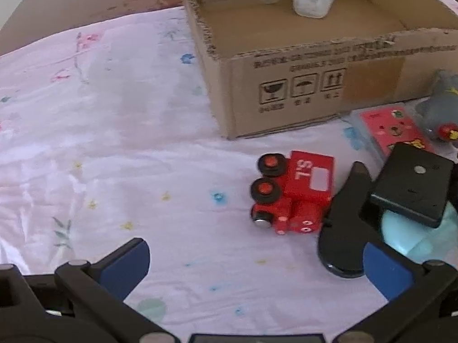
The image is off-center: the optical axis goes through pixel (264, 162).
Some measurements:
how far is the red toy train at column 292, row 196 from the camera along each axis (x forward, y right, z up)? give three numbers in centimeters.

(19.9, 2.1, -2.0)

Along the camera axes (x forward, y right, z up), how far is the grey animal from the camera in each direction? Give signed values in centimeters.

(23.3, 15.0, 3.6)

